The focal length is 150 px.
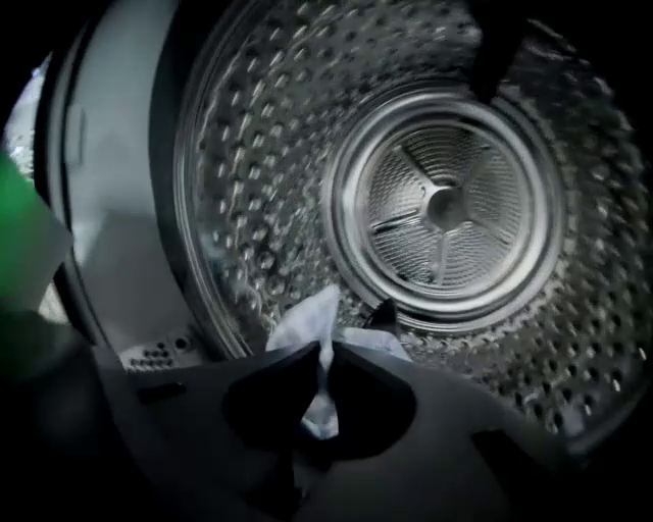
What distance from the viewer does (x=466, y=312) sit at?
0.956 ft

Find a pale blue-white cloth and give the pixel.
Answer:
(307,327)
